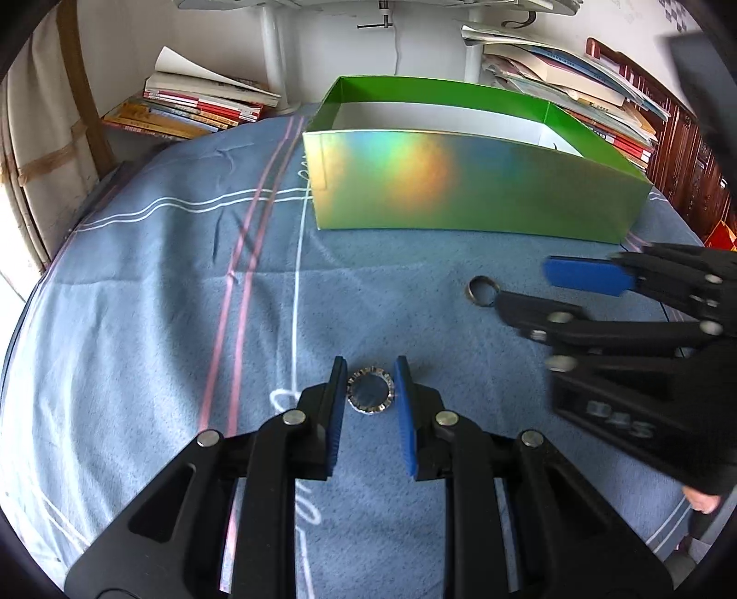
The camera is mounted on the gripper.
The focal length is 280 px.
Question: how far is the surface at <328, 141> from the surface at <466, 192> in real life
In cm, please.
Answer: 9.0 centimetres

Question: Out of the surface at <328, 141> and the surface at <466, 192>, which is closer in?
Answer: The surface at <328, 141>

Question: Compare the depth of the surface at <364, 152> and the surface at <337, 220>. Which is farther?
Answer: The surface at <337, 220>

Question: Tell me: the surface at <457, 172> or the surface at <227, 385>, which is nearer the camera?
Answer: The surface at <227, 385>

